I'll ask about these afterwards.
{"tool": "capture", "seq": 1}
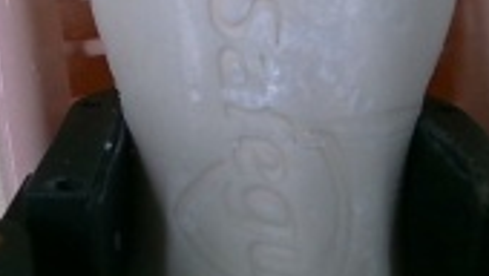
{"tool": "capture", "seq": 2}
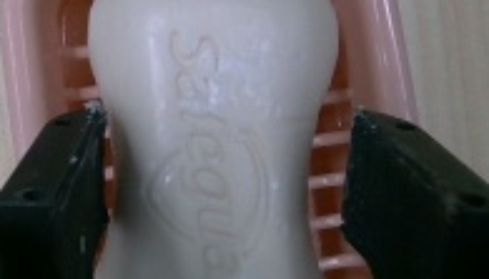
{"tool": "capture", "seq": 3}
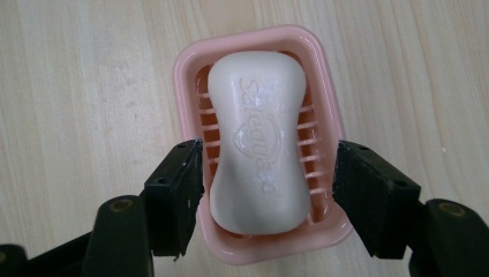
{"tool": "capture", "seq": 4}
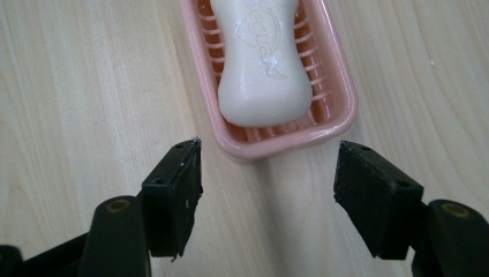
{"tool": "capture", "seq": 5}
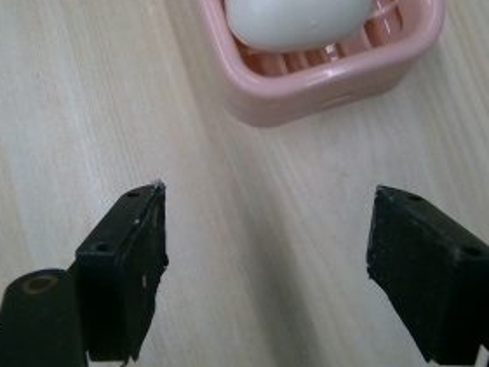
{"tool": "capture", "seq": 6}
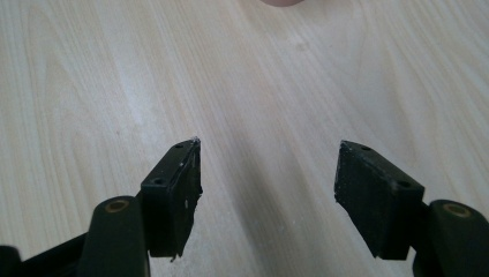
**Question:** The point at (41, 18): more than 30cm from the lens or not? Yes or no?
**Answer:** No.

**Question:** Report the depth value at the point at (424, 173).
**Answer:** 13.3cm.

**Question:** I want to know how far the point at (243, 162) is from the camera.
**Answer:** 13.9cm.

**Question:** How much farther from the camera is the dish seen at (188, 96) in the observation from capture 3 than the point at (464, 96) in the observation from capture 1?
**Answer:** 3.0cm.

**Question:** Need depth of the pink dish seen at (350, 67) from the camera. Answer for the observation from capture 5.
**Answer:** 13.5cm.

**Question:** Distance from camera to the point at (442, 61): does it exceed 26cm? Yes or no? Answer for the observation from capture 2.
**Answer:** No.

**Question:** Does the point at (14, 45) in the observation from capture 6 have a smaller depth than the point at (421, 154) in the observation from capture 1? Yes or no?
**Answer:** No.

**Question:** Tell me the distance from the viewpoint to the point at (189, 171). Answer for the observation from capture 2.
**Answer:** 8.4cm.

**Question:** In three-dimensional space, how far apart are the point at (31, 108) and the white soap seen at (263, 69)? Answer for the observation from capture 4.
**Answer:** 16.2cm.

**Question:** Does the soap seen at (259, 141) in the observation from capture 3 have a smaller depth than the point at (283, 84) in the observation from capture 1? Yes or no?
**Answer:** No.

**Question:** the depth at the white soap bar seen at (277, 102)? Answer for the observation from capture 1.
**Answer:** 6.8cm.

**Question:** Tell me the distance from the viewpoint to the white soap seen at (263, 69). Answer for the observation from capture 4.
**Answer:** 12.7cm.

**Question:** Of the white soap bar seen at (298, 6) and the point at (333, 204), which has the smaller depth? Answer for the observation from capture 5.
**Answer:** The white soap bar seen at (298, 6).

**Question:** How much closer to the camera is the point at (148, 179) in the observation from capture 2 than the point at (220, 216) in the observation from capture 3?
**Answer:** 4.0cm.

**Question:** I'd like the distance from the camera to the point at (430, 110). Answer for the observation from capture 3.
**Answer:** 17.0cm.

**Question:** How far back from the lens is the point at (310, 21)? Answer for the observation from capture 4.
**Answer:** 15.6cm.

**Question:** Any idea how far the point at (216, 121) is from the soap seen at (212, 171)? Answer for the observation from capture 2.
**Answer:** 0.8cm.

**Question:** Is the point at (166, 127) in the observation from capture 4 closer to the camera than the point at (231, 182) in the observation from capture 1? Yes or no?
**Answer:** No.

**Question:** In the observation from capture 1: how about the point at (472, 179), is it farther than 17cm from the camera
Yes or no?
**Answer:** No.

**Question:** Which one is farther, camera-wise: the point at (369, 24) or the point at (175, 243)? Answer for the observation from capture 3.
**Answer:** The point at (369, 24).

